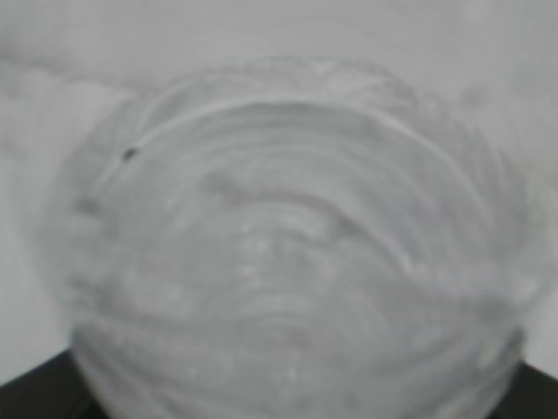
> Need depth of the surface at x=518, y=13 from the camera. A rough figure will do. Answer in a sentence.
The distance from the camera to the surface at x=518, y=13 comes out to 29 centimeters.
> Which of the two, the surface at x=12, y=140 or the surface at x=7, y=347, is further from the camera? Use a full sentence.
Comparing how far the surface at x=12, y=140 and the surface at x=7, y=347 are from the camera, the farther is the surface at x=12, y=140.
> Camera-to-surface at x=67, y=58 range? A rough figure will do. Use a full sentence.
The surface at x=67, y=58 has a depth from the camera of 46 centimeters.
